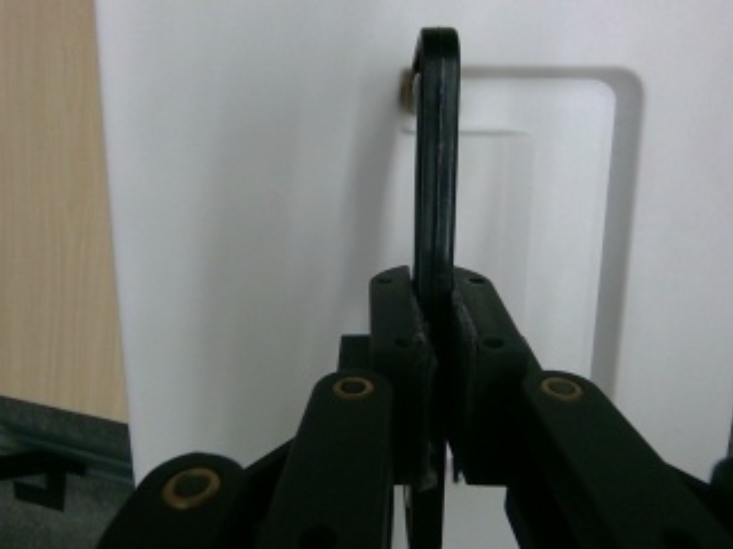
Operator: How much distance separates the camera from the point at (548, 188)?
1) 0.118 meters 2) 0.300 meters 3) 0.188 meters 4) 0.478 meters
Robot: 1) 0.118 meters
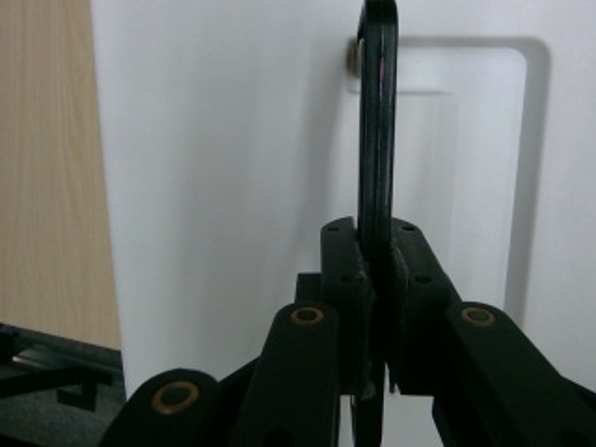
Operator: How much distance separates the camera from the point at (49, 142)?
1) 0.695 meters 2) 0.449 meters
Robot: 2) 0.449 meters
